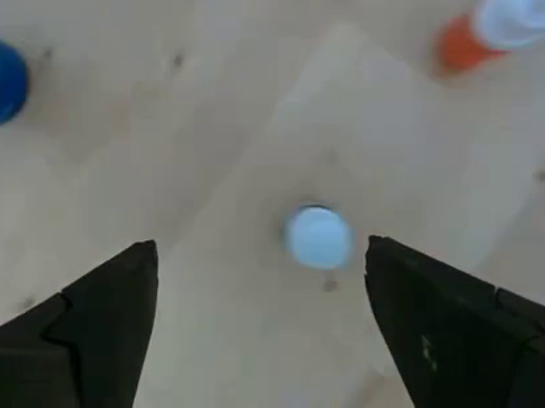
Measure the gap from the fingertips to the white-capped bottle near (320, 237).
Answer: The white-capped bottle near (320, 237) is located 3.3 cm from the end effector's fingertips.
